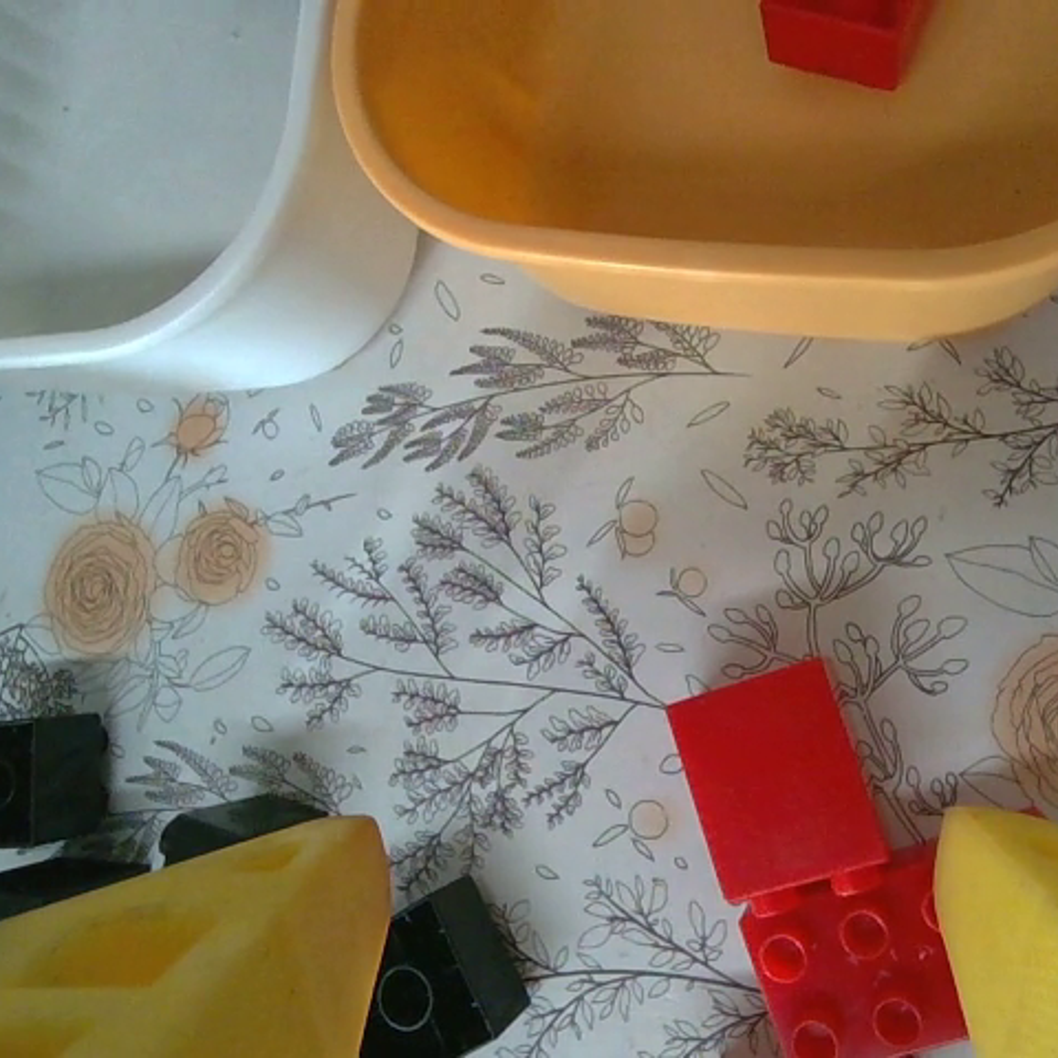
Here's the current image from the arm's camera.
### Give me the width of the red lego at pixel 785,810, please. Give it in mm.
I'd put it at 31 mm.

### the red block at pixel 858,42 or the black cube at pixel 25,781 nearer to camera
I'd say the red block.

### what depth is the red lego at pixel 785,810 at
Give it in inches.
Roughly 6.3 in.

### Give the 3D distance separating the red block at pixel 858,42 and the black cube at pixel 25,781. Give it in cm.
About 26.6 cm.

